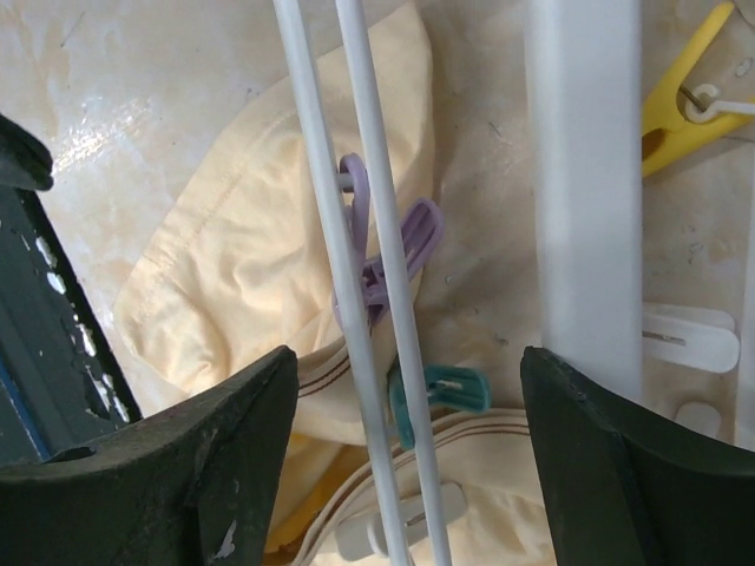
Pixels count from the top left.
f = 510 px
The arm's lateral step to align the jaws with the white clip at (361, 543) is 2.1 cm left.
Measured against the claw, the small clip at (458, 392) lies right.
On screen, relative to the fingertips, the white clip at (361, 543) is lower.
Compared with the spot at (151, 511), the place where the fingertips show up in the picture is higher.
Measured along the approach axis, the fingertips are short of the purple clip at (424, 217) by 4.1 cm.
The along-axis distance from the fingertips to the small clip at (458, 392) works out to 1.2 cm.
